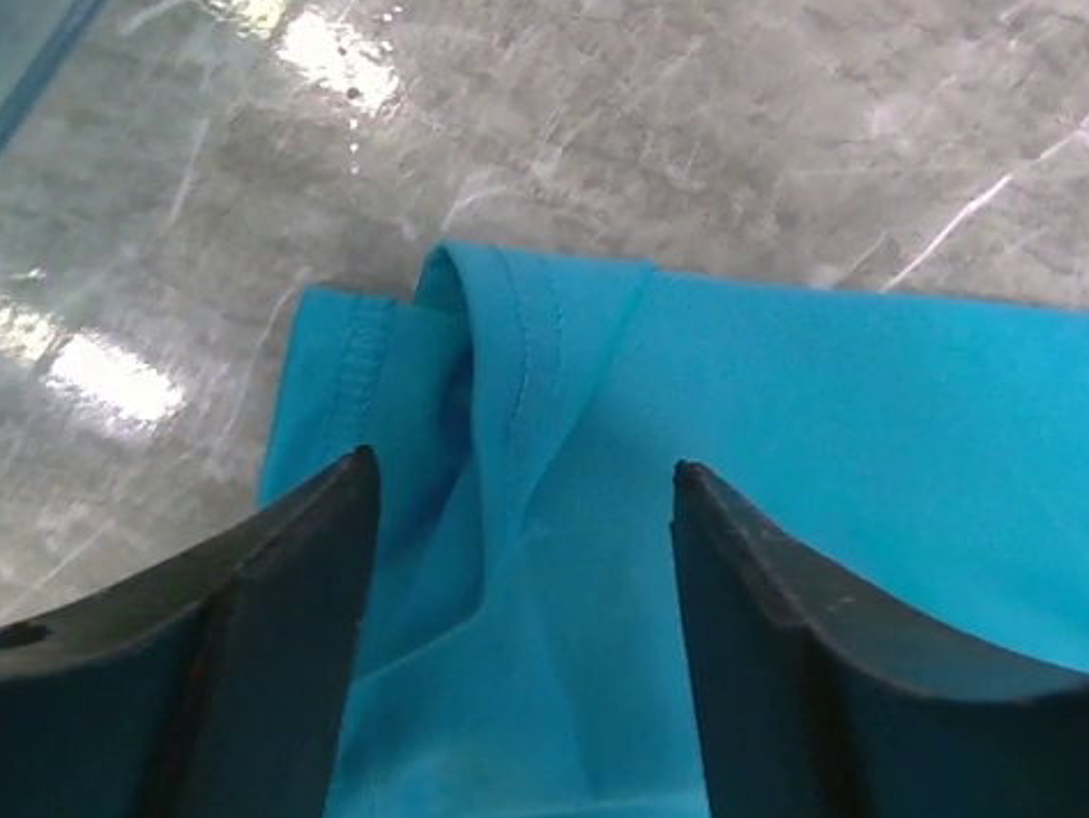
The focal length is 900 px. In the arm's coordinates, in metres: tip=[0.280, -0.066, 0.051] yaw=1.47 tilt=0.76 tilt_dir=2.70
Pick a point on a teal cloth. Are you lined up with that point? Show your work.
Teal cloth: at (1060, 480)
Going straight down, the gripper lands at: (486, 438)
Offset right in the picture ≈ 0.147 m
Offset up in the picture ≈ -0.020 m
Picture right, in the arm's axes = (cos(yaw), sin(yaw)) = (cos(1.47), sin(1.47)) = (0.101, 0.995)
Picture up, in the arm's axes = (-sin(yaw), cos(yaw)) = (-0.995, 0.101)
Move = offset right × picture right + offset up × picture up = 0.147 × (0.101, 0.995) + (-0.020) × (-0.995, 0.101) = (0.035, 0.144) m
New position = tip + move = (0.280, -0.066) + (0.035, 0.144) = (0.315, 0.078) m
Distance to move = √(0.035² + 0.144²) = 0.148 m
Lined up (within 0.02 m)? 0.148 ≥ 0.02, so no
